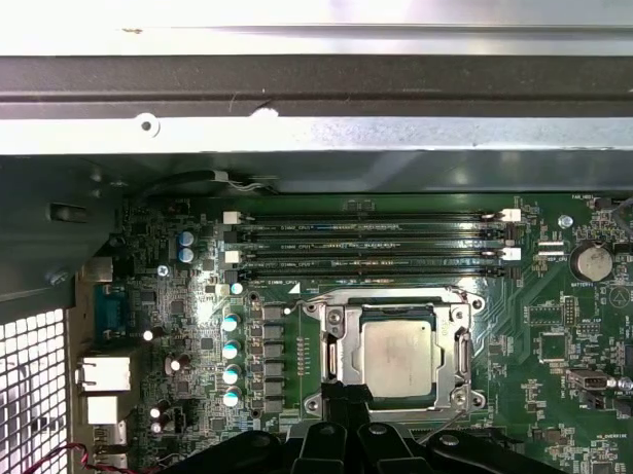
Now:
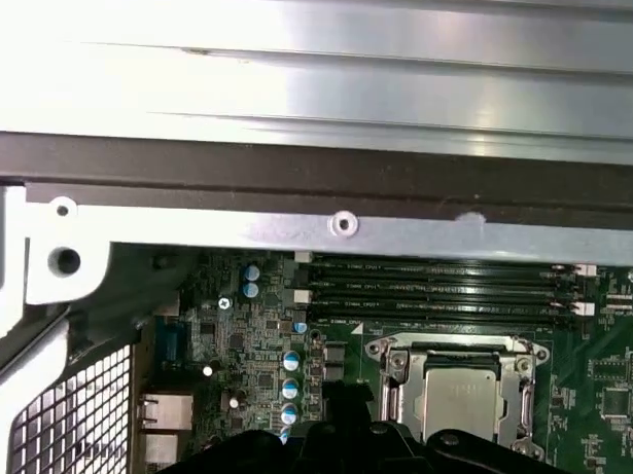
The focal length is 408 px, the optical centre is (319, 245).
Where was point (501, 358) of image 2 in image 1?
[436, 308]
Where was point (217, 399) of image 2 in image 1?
[162, 364]
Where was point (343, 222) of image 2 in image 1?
[145, 124]
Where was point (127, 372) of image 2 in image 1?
[60, 336]
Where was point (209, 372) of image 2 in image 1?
[149, 337]
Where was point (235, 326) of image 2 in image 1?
[175, 292]
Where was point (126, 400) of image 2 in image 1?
[61, 363]
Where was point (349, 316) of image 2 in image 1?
[285, 276]
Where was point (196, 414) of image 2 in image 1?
[138, 377]
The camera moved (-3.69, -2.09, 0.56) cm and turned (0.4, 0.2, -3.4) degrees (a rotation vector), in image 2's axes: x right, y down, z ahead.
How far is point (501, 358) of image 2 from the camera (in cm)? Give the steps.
In image 1: (436, 308)
Lens distortion: small
Corrected for the turn = (436, 308) rotated by (-0.4, -0.2, 3.4) degrees = (431, 318)
Disparity in x = 431 - 501 = -70 px
Pixels from centre = 431 - 319 = 112 px
Depth = (focal length * move right - pixels from centre * move ahead) / disparity = (408 * (-3.69) - 112 * 0.56) / (-70) = (-1505.52 - 62.72) / (-70) = -1568.24 / (-70) = 22.4 cm
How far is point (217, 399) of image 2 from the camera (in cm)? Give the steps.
In image 1: (162, 364)
Lens distortion: small
Corrected for the turn = (162, 364) rotated by (-0.4, -0.2, 3.4) degrees = (153, 358)
Disparity in x = 153 - 217 = -64 px
Pixels from centre = 153 - 319 = -166 px
Depth = (focal length * move right - pixels from centre * move ahead) / disparity = (408 * (-3.69) - (-166) * 0.56) / (-64) = (-1505.52 - (-92.96)) / (-64) = -1412.56 / (-64) = 22.1 cm
